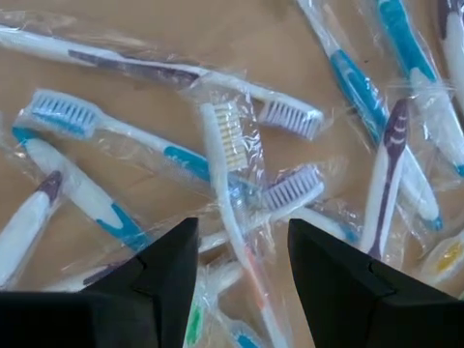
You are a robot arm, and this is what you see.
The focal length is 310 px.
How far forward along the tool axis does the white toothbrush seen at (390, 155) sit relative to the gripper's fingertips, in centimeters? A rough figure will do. That'd be 5 centimetres.
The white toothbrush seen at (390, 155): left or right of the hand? Hmm, right.
